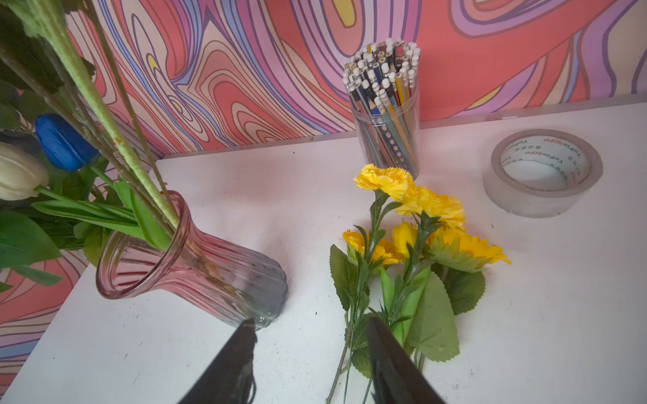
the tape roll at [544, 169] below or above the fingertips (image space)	above
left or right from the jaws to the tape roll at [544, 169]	right
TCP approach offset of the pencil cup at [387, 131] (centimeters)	23.9
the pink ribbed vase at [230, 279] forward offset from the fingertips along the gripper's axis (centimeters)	14.2
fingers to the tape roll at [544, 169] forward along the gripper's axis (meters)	0.238
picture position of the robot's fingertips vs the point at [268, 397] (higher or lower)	higher
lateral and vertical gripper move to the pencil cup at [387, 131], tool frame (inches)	3.7 right / 1.3 up
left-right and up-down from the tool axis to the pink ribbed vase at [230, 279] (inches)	4.0 left / 4.4 down
